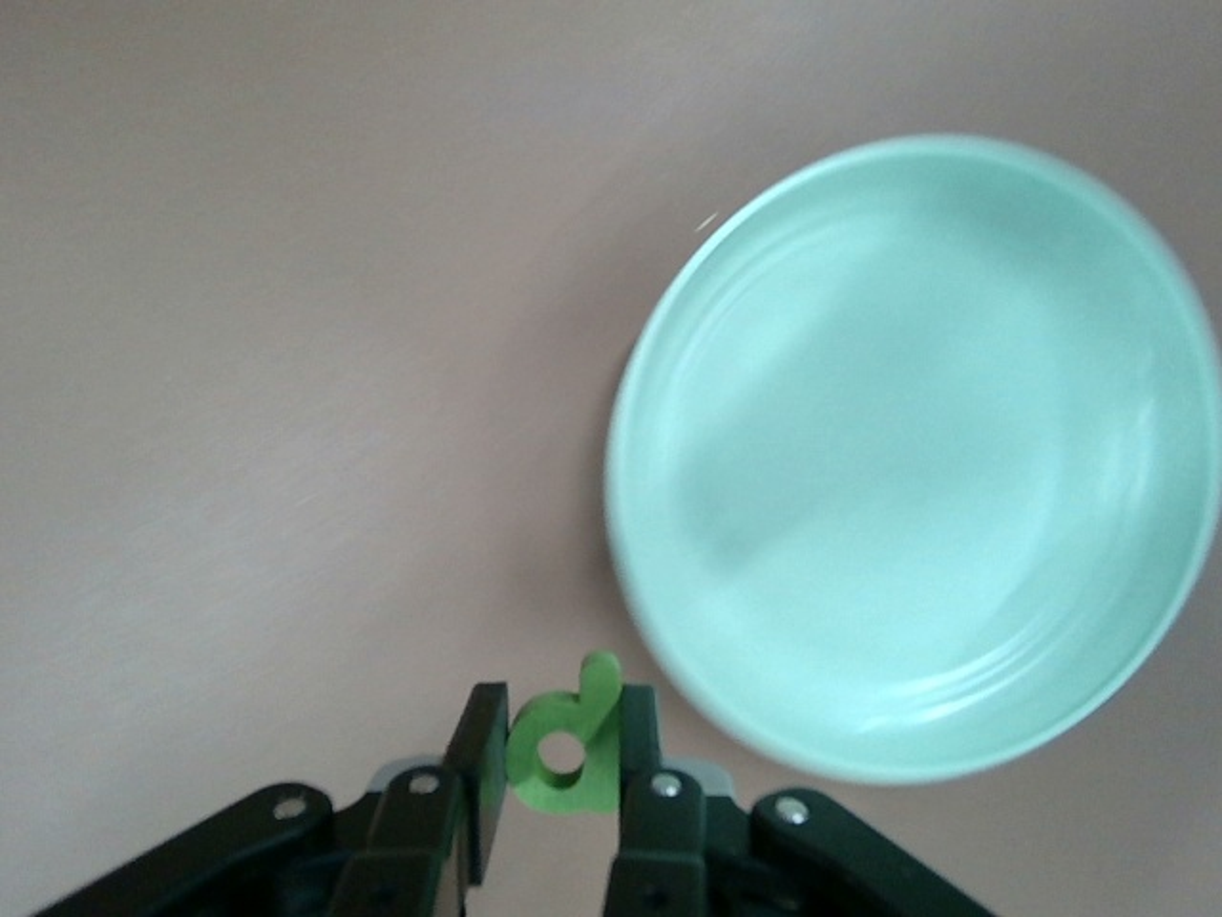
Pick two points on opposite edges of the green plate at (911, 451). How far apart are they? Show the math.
Physical size ≈ 19.9 cm
Edge pixels: (912, 138), (912, 782)
Size in the image = 782 - 138 = 644 px
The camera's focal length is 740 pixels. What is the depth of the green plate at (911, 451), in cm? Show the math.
Distance = focal length × physical size / size in the image = 740 × 19.9 / 644 = 22.9 cm
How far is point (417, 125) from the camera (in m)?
0.23
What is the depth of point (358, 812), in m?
0.12
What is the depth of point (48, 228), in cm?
22.0
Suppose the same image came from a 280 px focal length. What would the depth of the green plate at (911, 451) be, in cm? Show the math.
Distance = focal length × physical size / size in the image = 280 × 19.9 / 644 = 8.7 cm
